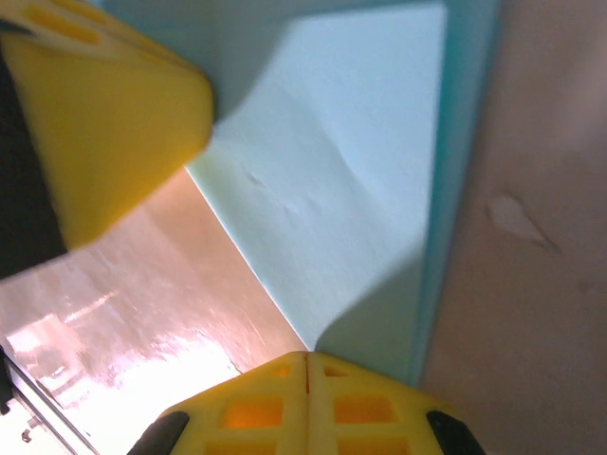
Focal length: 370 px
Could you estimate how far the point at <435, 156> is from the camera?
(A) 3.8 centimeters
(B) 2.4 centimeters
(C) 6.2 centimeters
(C)
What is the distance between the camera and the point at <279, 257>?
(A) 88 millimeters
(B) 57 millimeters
(A)
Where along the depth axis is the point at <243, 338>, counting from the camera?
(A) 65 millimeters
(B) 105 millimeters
(B)
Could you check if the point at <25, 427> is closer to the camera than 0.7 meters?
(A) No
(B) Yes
(B)
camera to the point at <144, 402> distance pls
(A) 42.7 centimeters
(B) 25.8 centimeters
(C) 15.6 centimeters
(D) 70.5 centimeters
(C)
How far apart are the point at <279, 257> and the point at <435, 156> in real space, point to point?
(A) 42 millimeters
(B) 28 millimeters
(A)
